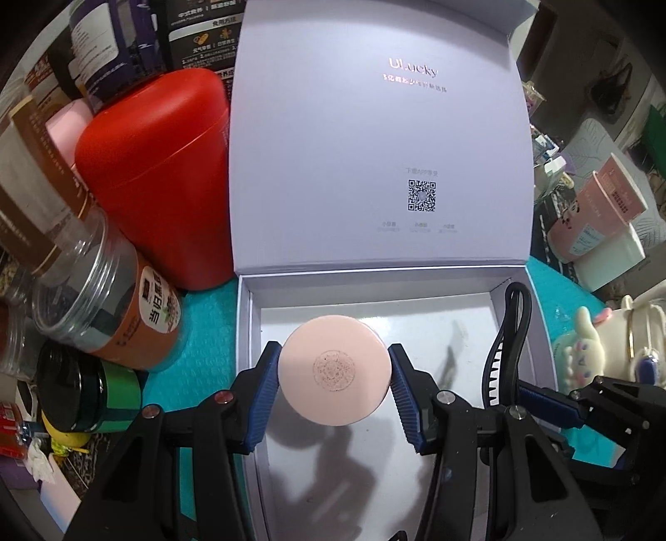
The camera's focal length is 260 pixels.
**Question:** Which is the far one, the spot at pixel 439,100 or the spot at pixel 432,365?
**Answer:** the spot at pixel 432,365

**Question:** Is the spot at pixel 329,102 nearer the camera than the spot at pixel 492,249, or is it the reverse?
**Answer:** the spot at pixel 329,102

**Question:** I want to know how far the spot at pixel 235,110 is from the camera. Use cm. Round it.
**Answer:** about 11 centimetres

**Question:** Depth to the spot at pixel 320,495, please. Use cm. Round it.
**Answer:** about 14 centimetres

